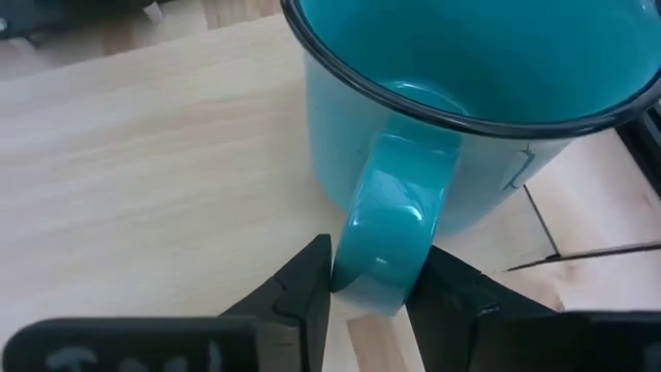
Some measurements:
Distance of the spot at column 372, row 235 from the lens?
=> 80mm
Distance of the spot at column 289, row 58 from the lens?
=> 221mm
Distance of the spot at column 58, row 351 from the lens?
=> 36mm
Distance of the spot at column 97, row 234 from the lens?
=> 183mm
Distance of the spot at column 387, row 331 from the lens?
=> 204mm
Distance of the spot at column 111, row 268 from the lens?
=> 177mm
